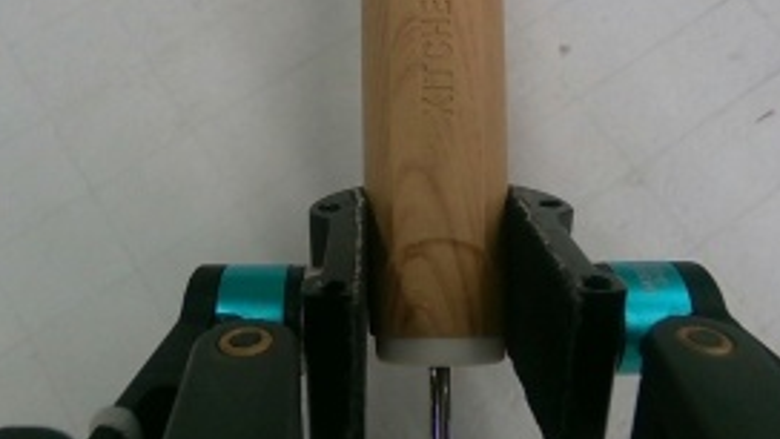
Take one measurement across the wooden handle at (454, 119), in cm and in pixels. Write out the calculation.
Physical span ≈ 2.0 cm
Edges: (366, 121), (504, 118)
Span in pixels = sqrt((504 - 366)^2 + (121 - 118)^2) = 138 px
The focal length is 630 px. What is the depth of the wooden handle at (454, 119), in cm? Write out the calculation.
Depth = focal length * physical span / span in pixels = 630 * 2.0 / 138 = 9.1 cm
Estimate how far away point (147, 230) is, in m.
0.13
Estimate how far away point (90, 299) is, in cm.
12.4
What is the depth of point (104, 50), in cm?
13.8
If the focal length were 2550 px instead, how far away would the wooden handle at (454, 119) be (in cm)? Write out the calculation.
Depth = focal length * physical span / span in pixels = 2550 * 2.0 / 138 = 37.0 cm
